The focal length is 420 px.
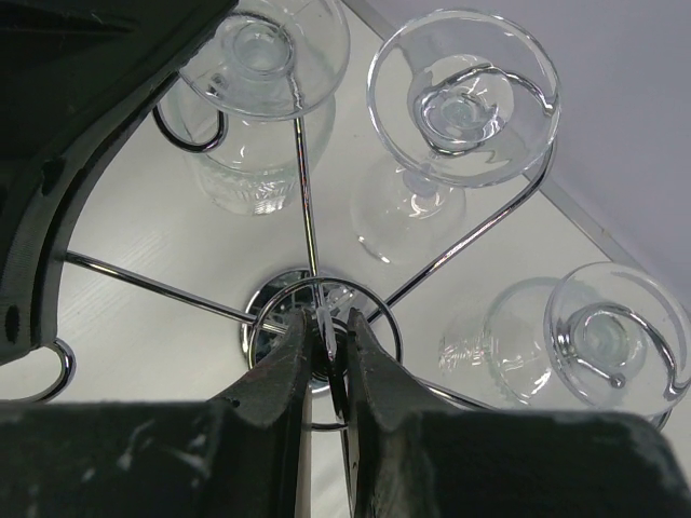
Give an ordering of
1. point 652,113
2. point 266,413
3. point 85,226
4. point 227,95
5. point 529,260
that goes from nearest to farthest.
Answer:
point 266,413 < point 227,95 < point 652,113 < point 85,226 < point 529,260

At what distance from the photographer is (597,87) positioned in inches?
16.29

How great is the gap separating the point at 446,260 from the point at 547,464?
1.589ft

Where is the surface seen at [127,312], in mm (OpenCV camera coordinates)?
(-238, 54, 460)

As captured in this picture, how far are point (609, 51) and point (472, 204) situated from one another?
204 mm

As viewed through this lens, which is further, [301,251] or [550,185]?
[550,185]

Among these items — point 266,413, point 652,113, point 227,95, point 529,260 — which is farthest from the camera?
point 529,260

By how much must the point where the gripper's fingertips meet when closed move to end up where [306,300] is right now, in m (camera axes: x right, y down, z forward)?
(-0.040, 0.022, 0.328)

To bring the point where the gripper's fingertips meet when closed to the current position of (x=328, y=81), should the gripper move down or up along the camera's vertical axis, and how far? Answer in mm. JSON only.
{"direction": "up", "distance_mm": 79}

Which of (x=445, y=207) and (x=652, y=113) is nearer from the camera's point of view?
(x=652, y=113)

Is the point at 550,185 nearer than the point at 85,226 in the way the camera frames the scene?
No

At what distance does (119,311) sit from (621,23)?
55.7cm

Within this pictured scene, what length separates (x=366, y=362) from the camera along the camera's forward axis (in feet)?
0.317

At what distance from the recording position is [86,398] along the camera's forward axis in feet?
1.444

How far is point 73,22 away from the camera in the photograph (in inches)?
3.92

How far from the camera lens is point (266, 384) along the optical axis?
8.3 centimetres

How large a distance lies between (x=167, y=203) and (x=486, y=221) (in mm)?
378

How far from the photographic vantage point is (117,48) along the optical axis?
0.339 feet

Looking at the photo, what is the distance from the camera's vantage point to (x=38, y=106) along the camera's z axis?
9.3 centimetres

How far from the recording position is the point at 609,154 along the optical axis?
1.502 ft

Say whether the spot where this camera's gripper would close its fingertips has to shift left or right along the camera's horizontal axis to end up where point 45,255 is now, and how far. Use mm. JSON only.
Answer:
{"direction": "left", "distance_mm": 75}

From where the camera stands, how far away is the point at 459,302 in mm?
498

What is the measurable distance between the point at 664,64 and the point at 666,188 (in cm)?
13.6

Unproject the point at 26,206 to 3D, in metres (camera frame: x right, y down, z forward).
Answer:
(-0.069, -0.012, 0.091)

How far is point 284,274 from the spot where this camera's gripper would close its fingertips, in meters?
0.340

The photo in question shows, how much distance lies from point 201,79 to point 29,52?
0.140 feet

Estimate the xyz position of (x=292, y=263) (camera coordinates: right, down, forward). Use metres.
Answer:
(-0.061, 0.001, 0.487)
